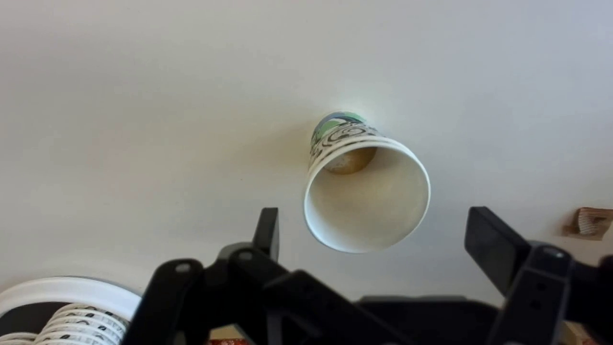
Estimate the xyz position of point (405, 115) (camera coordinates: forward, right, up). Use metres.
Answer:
(0.349, 0.096, 0.058)

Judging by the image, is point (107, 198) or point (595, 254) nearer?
point (107, 198)

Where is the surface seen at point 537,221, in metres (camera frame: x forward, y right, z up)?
(0.419, 0.273, -0.057)

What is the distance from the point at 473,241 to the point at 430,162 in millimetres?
232

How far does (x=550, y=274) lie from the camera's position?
9.7 centimetres

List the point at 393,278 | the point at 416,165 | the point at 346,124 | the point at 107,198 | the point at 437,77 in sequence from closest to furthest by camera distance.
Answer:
the point at 416,165
the point at 346,124
the point at 437,77
the point at 107,198
the point at 393,278

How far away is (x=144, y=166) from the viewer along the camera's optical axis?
35.4 centimetres

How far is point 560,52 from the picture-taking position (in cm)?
33.0

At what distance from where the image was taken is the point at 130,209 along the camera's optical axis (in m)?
0.375

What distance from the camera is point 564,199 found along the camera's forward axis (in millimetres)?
406

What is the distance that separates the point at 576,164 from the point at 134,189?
477 mm

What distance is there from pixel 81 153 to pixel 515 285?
37.7 centimetres

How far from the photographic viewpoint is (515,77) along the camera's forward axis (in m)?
0.338

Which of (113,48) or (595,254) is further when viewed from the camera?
(595,254)

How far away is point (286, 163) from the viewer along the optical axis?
0.363 meters

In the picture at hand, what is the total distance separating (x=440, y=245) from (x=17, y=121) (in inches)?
18.19

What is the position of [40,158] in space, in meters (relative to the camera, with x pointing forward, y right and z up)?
(0.344, -0.262, 0.016)

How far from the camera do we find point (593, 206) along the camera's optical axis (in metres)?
0.414

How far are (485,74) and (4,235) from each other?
524 millimetres

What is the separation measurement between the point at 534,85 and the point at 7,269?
59.5 centimetres

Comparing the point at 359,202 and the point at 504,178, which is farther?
the point at 504,178

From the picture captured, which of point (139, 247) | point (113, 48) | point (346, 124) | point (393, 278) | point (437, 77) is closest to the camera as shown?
point (346, 124)

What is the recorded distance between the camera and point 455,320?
3.48 inches
